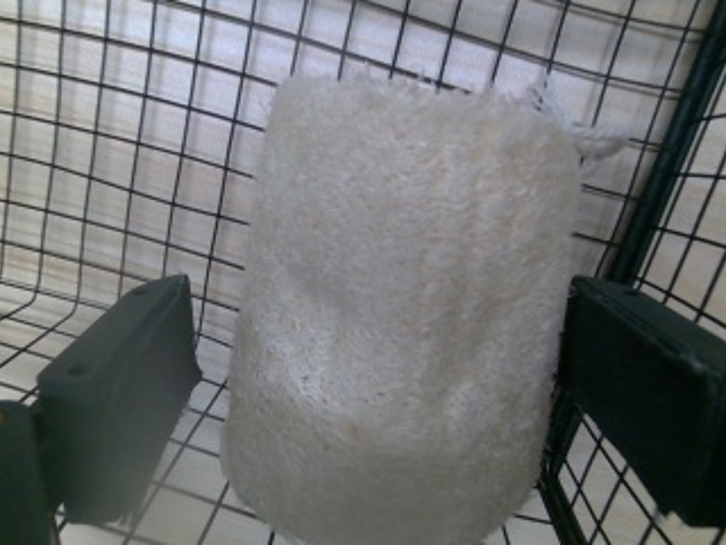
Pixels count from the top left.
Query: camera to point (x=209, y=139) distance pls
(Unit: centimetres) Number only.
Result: 13.4
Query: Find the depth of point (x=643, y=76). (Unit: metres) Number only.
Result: 0.122
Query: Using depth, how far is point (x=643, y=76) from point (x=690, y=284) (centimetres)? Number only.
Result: 5.5
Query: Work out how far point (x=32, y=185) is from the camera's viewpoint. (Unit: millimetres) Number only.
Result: 142
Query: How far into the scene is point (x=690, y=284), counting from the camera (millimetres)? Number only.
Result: 134
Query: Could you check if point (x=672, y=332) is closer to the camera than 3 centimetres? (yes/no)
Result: no
